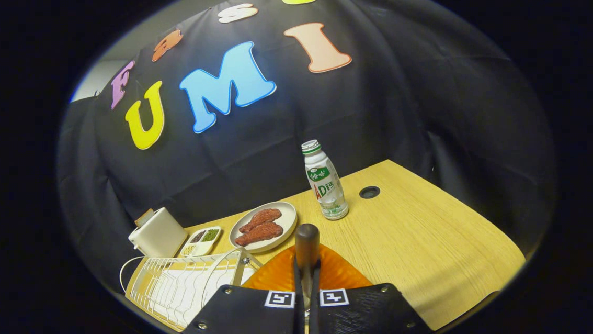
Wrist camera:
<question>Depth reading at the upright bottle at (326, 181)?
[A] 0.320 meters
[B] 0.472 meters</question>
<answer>[A] 0.320 meters</answer>
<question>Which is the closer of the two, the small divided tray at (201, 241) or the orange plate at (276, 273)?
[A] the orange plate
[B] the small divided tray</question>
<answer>[A] the orange plate</answer>
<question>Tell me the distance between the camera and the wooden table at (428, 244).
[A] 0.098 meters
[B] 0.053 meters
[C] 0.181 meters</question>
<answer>[C] 0.181 meters</answer>
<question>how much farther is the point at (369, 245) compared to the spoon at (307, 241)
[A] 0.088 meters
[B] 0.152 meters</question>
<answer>[B] 0.152 meters</answer>
